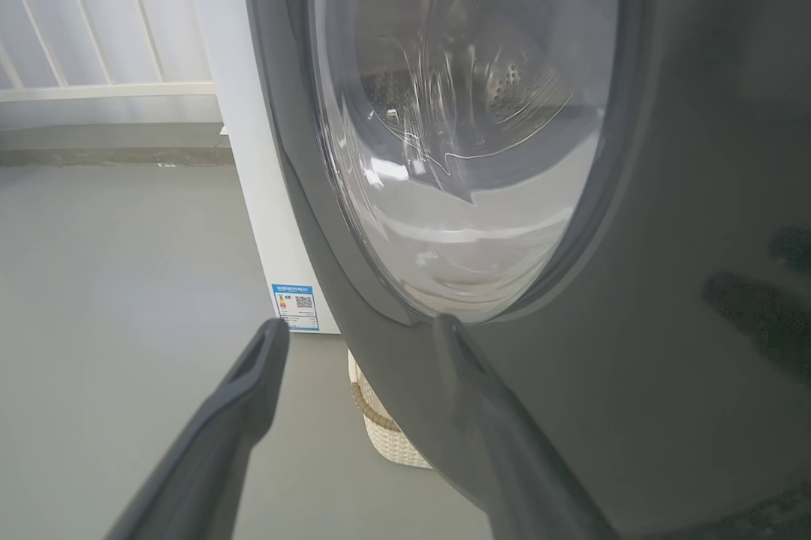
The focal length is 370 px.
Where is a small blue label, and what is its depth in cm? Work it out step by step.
Location: (296, 305)
Edges: (278, 311), (315, 304)
Apparent size = √((315 − 278)² + (311 − 304)²) = 38 px
Physical size ≈ 6.4 cm
Depth = focal length × physical size ÷ apparent size = 370 × 6.4 ÷ 38 = 62.3 cm
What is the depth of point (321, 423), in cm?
54.3
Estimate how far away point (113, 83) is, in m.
1.183
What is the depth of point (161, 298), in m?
0.761
